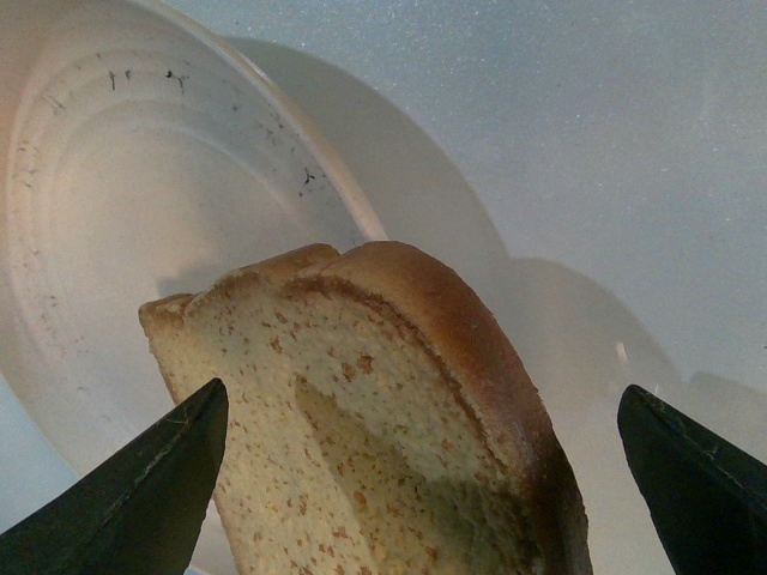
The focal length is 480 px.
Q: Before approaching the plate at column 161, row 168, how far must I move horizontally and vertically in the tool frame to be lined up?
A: 88 mm left, 23 mm up.
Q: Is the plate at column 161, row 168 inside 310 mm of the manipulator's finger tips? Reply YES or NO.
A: YES.
